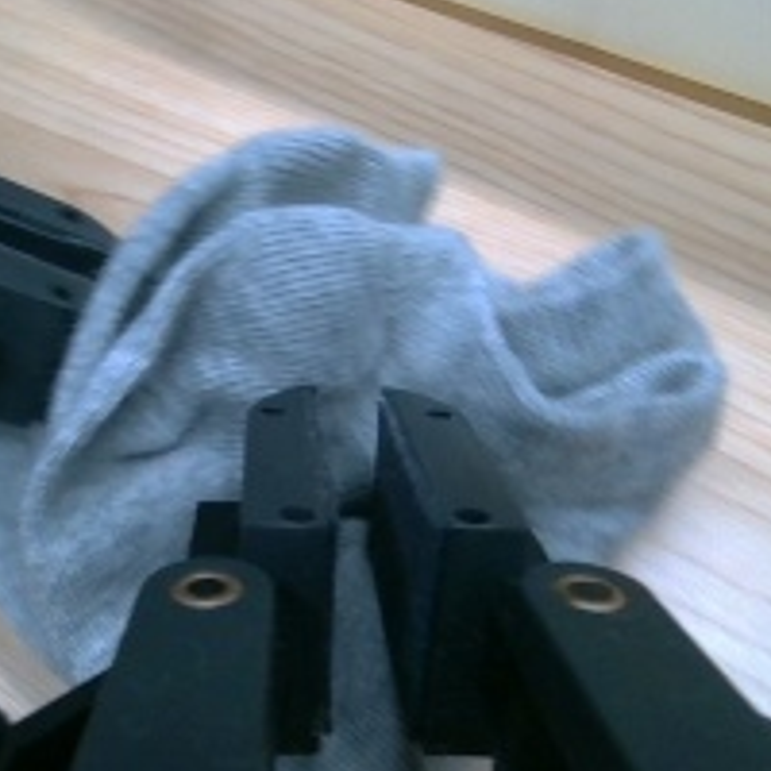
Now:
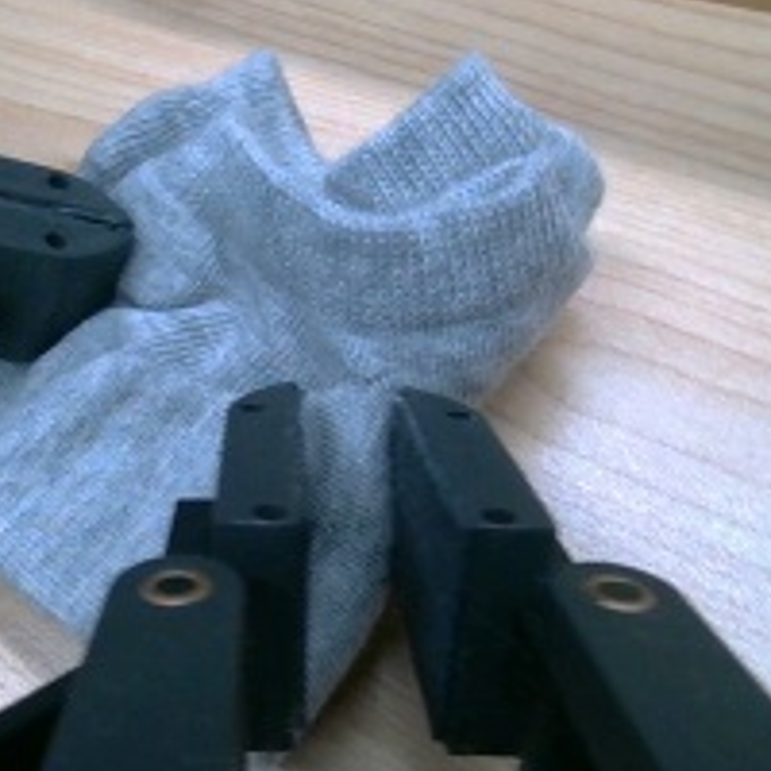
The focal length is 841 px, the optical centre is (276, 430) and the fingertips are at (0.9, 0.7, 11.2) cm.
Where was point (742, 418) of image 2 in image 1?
[736, 525]
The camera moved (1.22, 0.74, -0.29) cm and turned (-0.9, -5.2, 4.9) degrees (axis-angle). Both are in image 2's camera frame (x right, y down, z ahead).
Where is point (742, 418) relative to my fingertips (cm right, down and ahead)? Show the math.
Match in image 1: (736, 525)
Lens distortion: small
With the camera's turn undone = (736, 525) rotated by (0.9, 5.2, -4.9) degrees = (846, 471)
Parallax in x = 846 - 742 = 104 px
Pixels from centre = 846 - 276 = 570 px
Depth = (focal length · move right - pixels from centre · move ahead) / parallax = (841 · 1.22 - 570 · (-0.29)) / 104 = (1026.02 - (-165.3)) / 104 = 1191.32 / 104 = 11.5 cm
Right of the camera = (x - centre x) · depth / focal length = (742 - 276) · 11.5 / 841 = 6.4 cm
Down from the camera = (y - centre y) · depth / focal length = (418 - 430) · 11.5 / 841 = -0.2 cm
From the fingertips = (right, down, depth) - fingertips = (6.4, -0.2, 11.5) - (0.9, 0.7, 11.2) = (5.5, -0.9, 0.3) cm
Would closing now pinch that exact spot? no
